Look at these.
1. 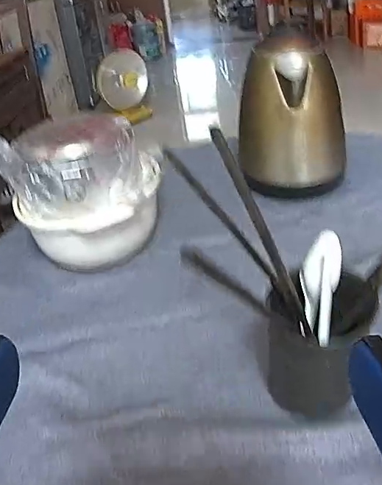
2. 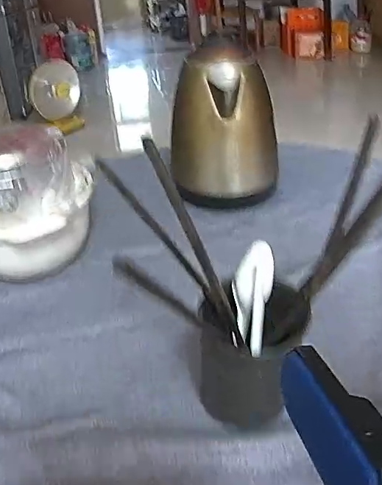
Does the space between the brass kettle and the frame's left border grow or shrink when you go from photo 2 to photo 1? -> grow
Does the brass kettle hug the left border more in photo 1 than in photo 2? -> no
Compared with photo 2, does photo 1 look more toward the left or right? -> left
